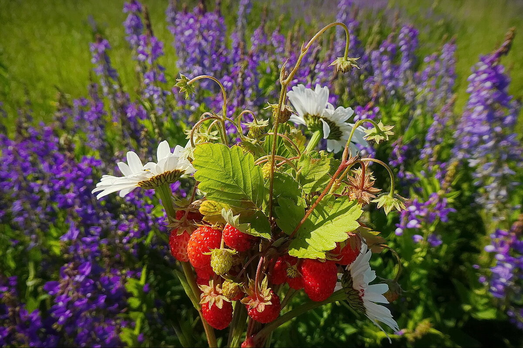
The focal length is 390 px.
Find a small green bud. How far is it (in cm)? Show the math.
Pixel: (390, 202)
Endpoints: (371, 201), (404, 203)
Size in pixels = √((404 − 371)² + (203 − 201)²) = 33 px
Real size ≈ 1.3 cm
Distance = focal length × real size ÷ size in pixels = 390 × 1.3 ÷ 33 = 15.4 cm
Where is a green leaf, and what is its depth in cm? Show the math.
Pixel: (325, 227)
Endpoints: (293, 255), (355, 201)
Size in pixels = √((355 − 293)² + (255 − 201)²) = 82 px
Real size ≈ 3.2 cm
Distance = focal length × real size ÷ size in pixels = 390 × 3.2 ÷ 82 = 15.2 cm
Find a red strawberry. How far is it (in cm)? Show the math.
Pixel: (215, 306)
Endpoints: (207, 282), (224, 328)
Size in pixels = √((224 − 207)² + (328 − 282)²) = 49 px
Real size ≈ 2.1 cm
Distance = focal length × real size ÷ size in pixels = 390 × 2.1 ÷ 49 = 16.7 cm
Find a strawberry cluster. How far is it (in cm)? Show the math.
Pixel: (249, 269)
Endpoints: (172, 255), (335, 282)
Size in pixels = √((335 − 172)² + (282 − 255)²) = 165 px
Real size ≈ 6.7 cm
Distance = focal length × real size ÷ size in pixels = 390 × 6.7 ÷ 165 = 15.8 cm
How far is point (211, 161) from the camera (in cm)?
15.6
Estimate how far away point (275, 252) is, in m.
0.160
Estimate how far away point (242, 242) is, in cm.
15.5
